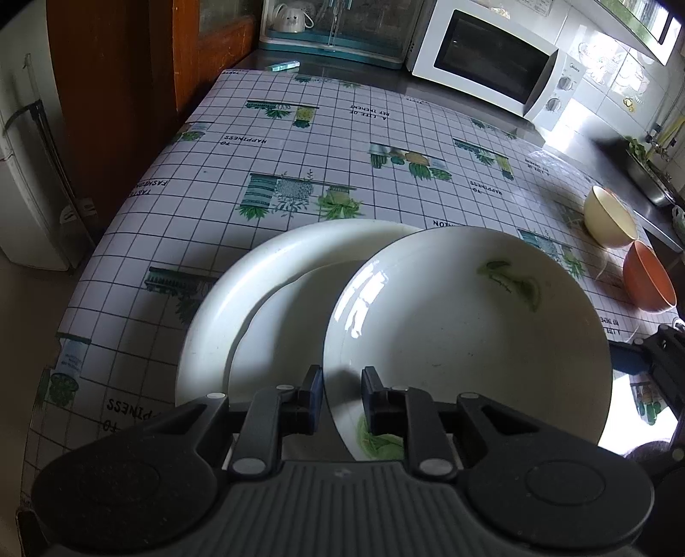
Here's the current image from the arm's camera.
Which sits further from the lens, the checked worktop at (274, 142) or the green-leaf plate at (467, 334)?
I'd go with the checked worktop.
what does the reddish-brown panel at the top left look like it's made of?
wood
Which is nearer to the camera, would you say: the spot at (448, 69) or the cream bowl at (610, 225)?
The closer one is the cream bowl at (610, 225).
As seen in the photo, which lies farther from the camera: the larger white plate at (240, 309) or the white microwave at (492, 64)?
The white microwave is further away.
Checking: how far is the spot at (439, 35) from my camera right now? [centimeters]
Roughly 50.8 cm from the viewpoint.
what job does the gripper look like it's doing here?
stacking or unstacking plates
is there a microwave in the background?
Yes, there's a white one at the top right.
